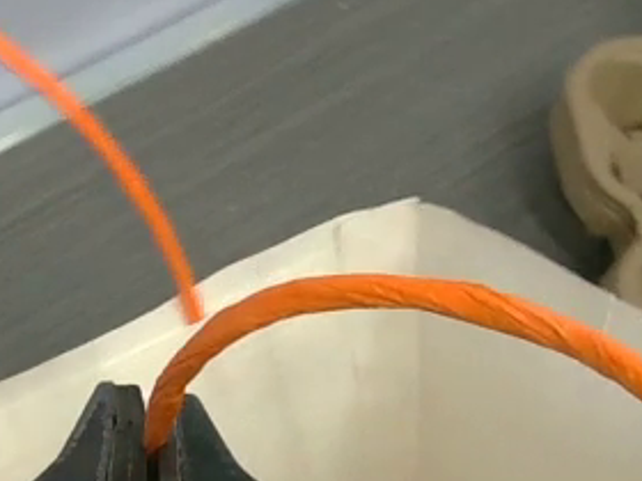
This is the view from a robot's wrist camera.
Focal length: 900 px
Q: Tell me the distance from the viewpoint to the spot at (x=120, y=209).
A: 51.3 cm
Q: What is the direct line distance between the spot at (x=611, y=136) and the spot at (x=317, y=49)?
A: 17.7 cm
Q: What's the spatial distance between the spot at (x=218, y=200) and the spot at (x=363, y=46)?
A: 13.8 cm
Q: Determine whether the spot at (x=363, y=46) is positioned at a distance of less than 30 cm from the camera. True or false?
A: false
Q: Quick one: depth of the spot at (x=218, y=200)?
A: 52.1 cm
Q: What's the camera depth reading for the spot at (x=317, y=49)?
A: 57.2 cm
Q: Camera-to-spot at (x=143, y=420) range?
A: 12.5 cm
